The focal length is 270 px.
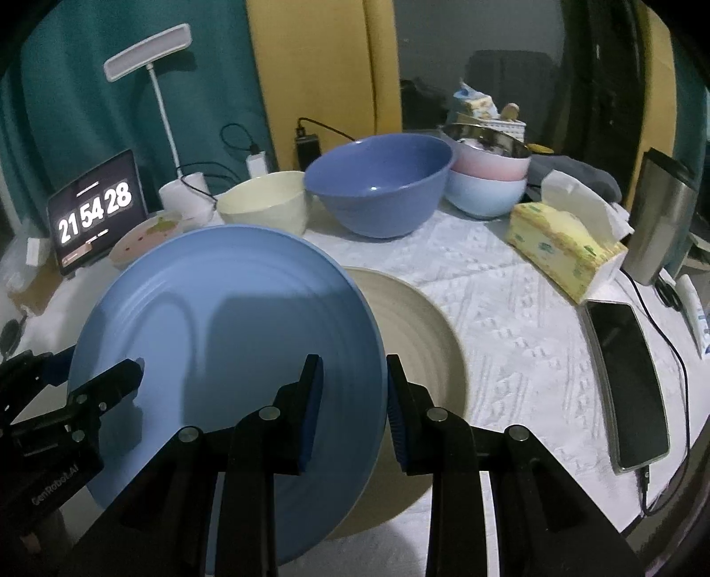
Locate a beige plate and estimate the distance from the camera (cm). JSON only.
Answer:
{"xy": [417, 337], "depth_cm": 18.5}

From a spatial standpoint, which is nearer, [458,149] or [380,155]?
[458,149]

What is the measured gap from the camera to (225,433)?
0.233 ft

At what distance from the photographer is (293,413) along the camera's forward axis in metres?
0.079

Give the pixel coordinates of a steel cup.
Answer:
[661,222]

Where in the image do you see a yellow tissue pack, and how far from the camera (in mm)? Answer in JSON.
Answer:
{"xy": [563, 249], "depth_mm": 197}

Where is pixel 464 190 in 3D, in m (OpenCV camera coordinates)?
(0.131, -0.117, 0.286)

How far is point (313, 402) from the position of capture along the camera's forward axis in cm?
9.3

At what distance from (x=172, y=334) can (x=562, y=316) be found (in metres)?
0.309

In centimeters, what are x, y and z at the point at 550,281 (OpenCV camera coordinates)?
(20.4, -0.9, 22.7)

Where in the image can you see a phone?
[625,377]

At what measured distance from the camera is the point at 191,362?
5.47 inches

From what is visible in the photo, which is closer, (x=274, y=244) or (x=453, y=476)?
(x=453, y=476)

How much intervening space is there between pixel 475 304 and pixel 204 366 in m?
0.214

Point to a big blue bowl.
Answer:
(377, 187)

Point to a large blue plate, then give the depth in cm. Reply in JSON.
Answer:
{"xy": [221, 302], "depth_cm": 15.6}

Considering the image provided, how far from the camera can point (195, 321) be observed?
15.0cm

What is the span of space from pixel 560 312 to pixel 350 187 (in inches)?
11.15

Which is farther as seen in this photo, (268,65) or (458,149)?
(268,65)

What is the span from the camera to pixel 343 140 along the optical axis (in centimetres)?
43.0

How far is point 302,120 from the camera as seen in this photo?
0.392 metres

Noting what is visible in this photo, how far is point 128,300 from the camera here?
5.62 inches

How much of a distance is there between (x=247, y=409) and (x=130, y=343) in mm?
96
